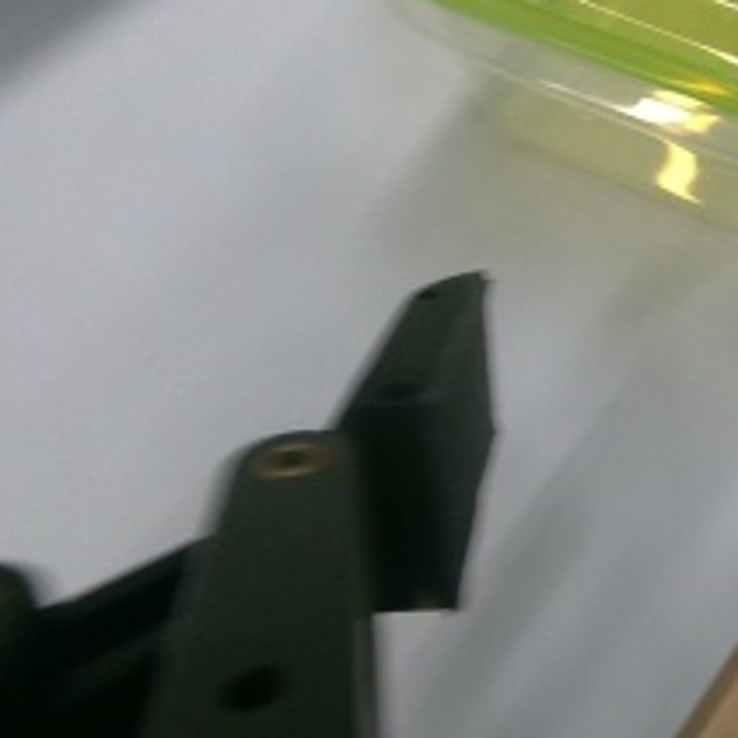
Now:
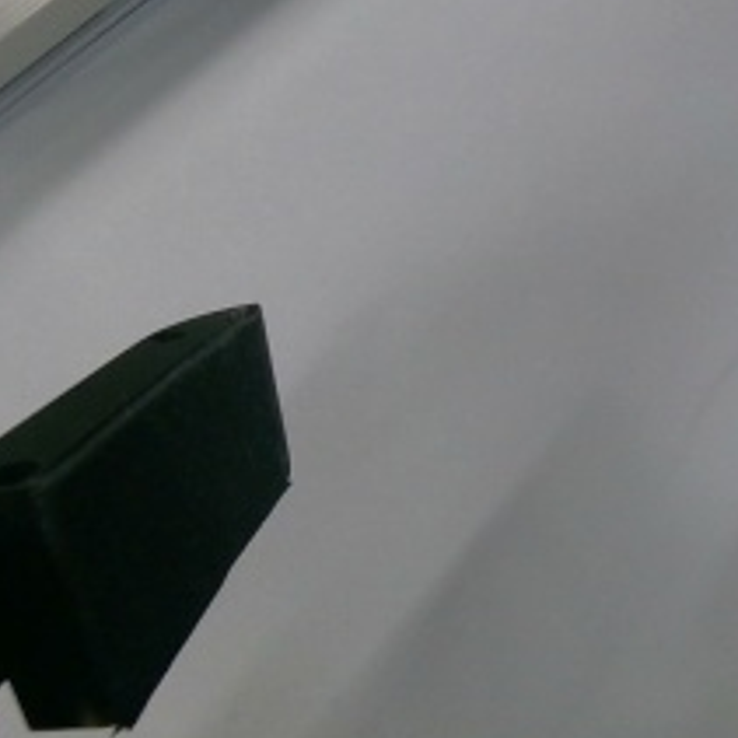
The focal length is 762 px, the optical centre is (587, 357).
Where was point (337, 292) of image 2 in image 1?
[180, 365]
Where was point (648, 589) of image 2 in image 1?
[488, 673]
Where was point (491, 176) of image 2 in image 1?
[344, 251]
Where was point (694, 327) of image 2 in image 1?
[536, 421]
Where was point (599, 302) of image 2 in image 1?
hidden
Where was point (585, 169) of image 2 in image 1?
[439, 252]
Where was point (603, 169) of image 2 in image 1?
[456, 254]
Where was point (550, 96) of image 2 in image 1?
[406, 169]
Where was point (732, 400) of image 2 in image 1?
[568, 494]
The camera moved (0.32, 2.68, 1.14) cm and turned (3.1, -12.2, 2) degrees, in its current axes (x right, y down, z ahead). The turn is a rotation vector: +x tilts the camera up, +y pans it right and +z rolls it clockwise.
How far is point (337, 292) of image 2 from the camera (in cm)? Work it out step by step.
Match in image 1: (180, 365)
Lens distortion: small
Corrected for the turn = (180, 365) rotated by (-3.1, 12.2, -2) degrees = (370, 414)
Disparity in y = 414 - 292 = 122 px
Pixels from centre = 414 - 357 = 57 px
Depth = (focal length · move down - pixels from centre · move ahead) / disparity = (762 · 2.68 - 57 · 1.14) / 122 = (2042.16 - 64.98) / 122 = 1977.18 / 122 = 16.2 cm
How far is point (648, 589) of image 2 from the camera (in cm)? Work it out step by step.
Match in image 1: (488, 673)
Lens distortion: small
Corrected for the turn = (488, 673) rotated by (-3.1, 12.2, -2) degrees = (663, 722)
Disparity in y = 722 - 589 = 133 px
Pixels from centre = 722 - 357 = 365 px
Depth = (focal length · move down - pixels from centre · move ahead) / disparity = (762 · 2.68 - 365 · 1.14) / 133 = (2042.16 - 416.1) / 133 = 1626.06 / 133 = 12.2 cm
